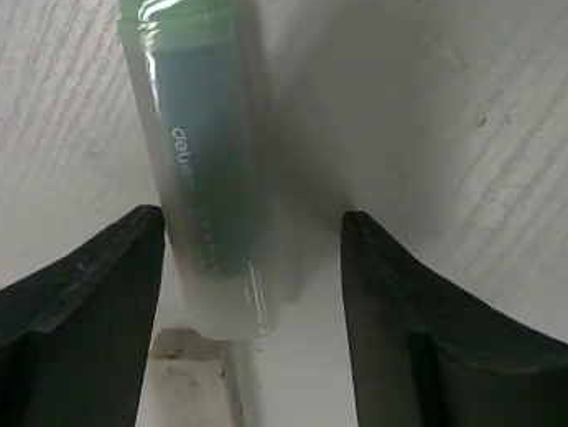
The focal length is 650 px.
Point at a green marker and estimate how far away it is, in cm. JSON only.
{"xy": [175, 15], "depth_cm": 12.6}
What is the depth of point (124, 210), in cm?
15.7
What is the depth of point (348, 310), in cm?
13.4
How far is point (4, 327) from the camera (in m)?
0.08
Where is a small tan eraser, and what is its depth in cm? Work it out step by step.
Pixel: (190, 368)
Opposite edges: (162, 424), (240, 410)
Apparent span = sqrt((240 - 162)^2 + (424 - 410)^2) = 79 px
True span ≈ 2.1 cm
Distance = focal length * true span / apparent span = 650 * 2.1 / 79 = 17.3 cm
